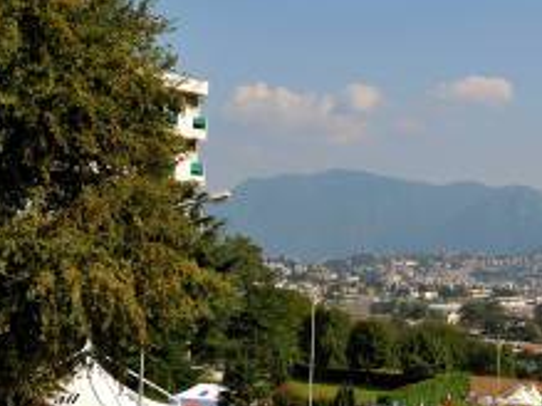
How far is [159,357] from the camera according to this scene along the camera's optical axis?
51.4 metres

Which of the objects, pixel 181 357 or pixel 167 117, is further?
pixel 181 357

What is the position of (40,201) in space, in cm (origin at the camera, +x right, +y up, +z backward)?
(-465, 2, -2677)

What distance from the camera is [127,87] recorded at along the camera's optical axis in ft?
89.0

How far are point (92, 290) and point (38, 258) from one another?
3.90 feet

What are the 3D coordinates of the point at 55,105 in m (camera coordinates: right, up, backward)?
(-4.19, 1.93, -25.78)

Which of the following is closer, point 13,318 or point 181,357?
point 13,318

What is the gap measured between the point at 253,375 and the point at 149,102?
1510 inches

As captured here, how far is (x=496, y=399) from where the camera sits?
68296mm

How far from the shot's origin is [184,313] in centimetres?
2843

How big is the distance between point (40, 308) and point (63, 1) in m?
6.24

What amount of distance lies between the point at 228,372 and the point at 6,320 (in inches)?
1571

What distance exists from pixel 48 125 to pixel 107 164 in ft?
6.17

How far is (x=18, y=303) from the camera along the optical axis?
81.5 ft

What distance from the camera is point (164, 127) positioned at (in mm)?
28664

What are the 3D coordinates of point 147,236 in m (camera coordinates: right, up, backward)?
(-2.60, -0.72, -27.53)

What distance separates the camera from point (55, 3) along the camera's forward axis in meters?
26.2

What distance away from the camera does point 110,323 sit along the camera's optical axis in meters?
26.1

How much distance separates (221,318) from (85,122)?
124 ft

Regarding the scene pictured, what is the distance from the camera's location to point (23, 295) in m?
24.8
